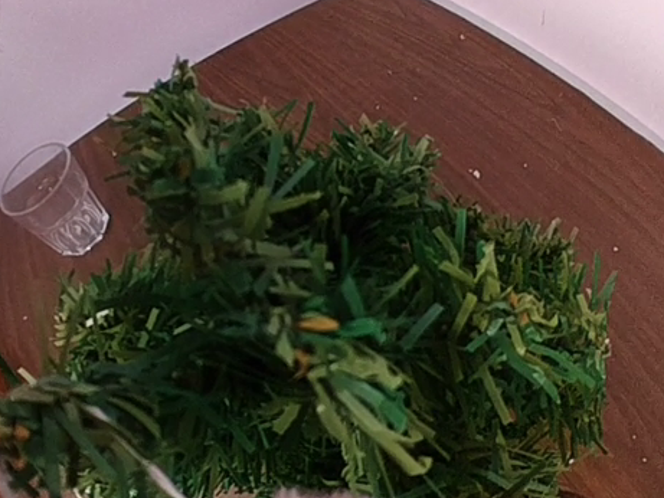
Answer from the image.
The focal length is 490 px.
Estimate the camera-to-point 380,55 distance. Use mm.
Point 380,55 sits about 526 mm away.

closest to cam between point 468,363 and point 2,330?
Closer: point 468,363

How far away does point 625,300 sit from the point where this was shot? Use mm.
It's 336 mm away.

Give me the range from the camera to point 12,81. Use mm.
Close to 490 mm.

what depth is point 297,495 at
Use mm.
The camera is 64 mm from point 297,495.

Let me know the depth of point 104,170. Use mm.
The camera is 501 mm from point 104,170.

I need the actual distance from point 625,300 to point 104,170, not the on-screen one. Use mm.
The distance is about 527 mm.

